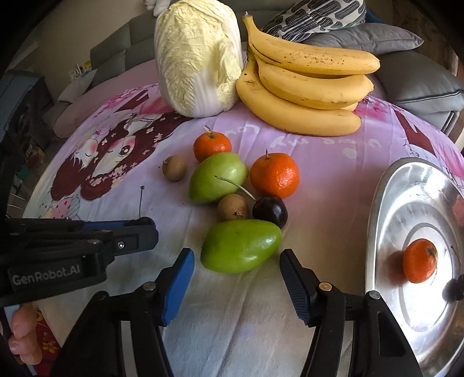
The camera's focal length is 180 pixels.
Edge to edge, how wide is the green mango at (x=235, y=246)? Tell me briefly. About 3.5 cm.
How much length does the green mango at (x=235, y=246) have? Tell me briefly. 5.1 cm end to end.
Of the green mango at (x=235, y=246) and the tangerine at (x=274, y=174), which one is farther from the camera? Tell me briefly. Probably the tangerine.
